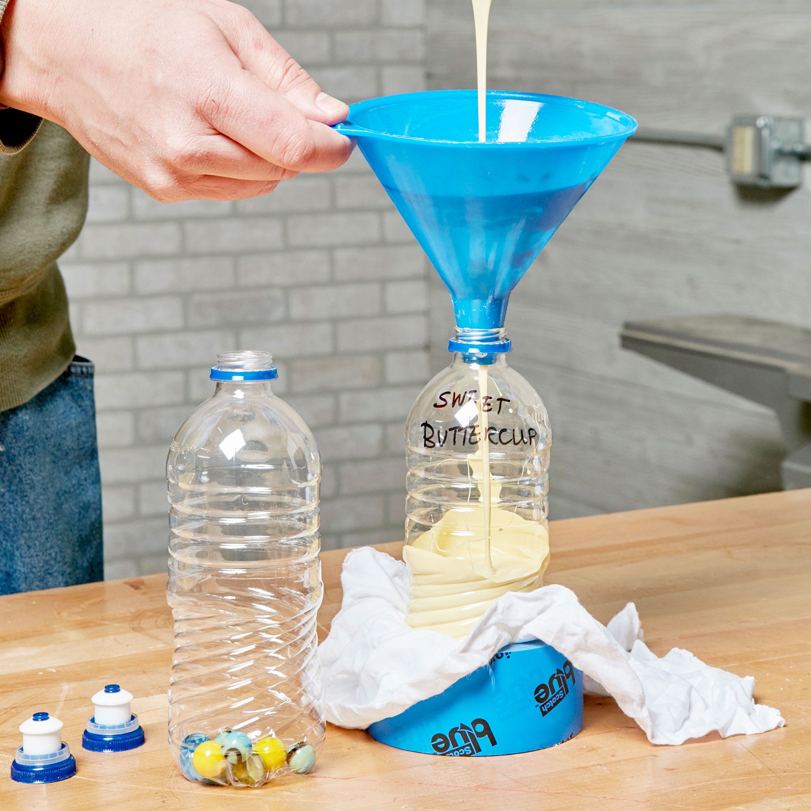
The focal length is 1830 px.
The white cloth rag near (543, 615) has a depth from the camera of 94.4 centimeters.
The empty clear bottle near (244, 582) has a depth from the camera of 101.4 centimeters.
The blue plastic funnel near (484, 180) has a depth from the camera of 89.9 centimeters.
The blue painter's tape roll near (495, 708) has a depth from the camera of 93.6 centimeters.
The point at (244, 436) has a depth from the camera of 96.2 centimeters.
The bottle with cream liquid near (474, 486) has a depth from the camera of 100.0 centimeters.
